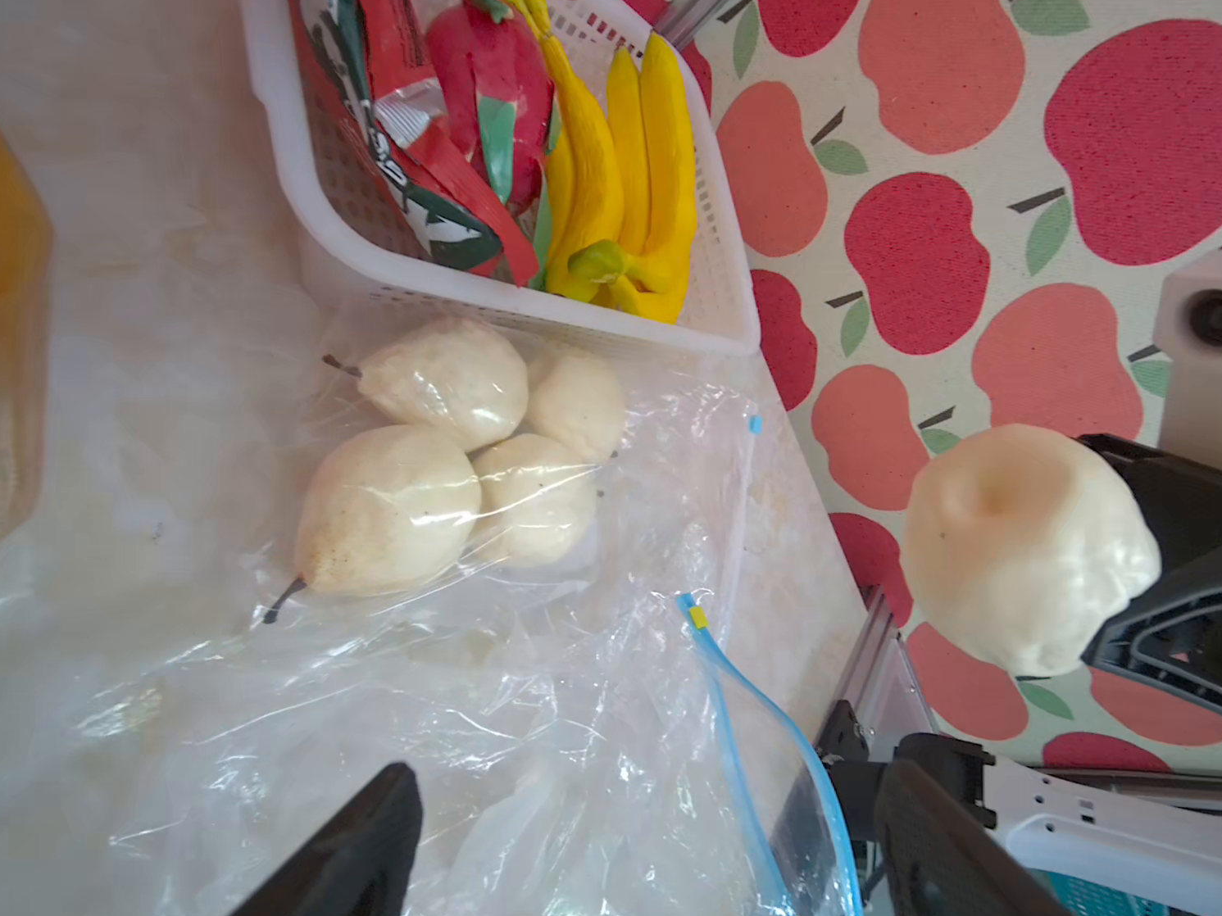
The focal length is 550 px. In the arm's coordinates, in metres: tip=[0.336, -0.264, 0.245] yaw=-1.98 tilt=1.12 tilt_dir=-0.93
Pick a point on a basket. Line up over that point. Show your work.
Basket: pixel (355, 242)
Spot straight below the gripper: (279, 760)
Offset right in the image ≈ -0.044 m (measured in the arm's xy plane; from this camera angle, the point appears right of the landing spot)
Offset up in the image ≈ 0.175 m
Image right, in the arm's axes = (cos(yaw), sin(yaw)) = (cos(-1.98), sin(-1.98)) = (-0.398, -0.917)
Image up, in the arm's axes = (-sin(yaw), cos(yaw)) = (0.917, -0.398)
Move = offset right × image right + offset up × image up = -0.044 × (-0.398, -0.917) + 0.175 × (0.917, -0.398) = (0.178, -0.029) m
Goal = tip + move = (0.336, -0.264) + (0.178, -0.029) = (0.514, -0.293) m
Length of the move = √(0.178² + (-0.029)²) = 0.180 m
Already lined up (within 0.02 m)? 0.180 ≥ 0.02, so no
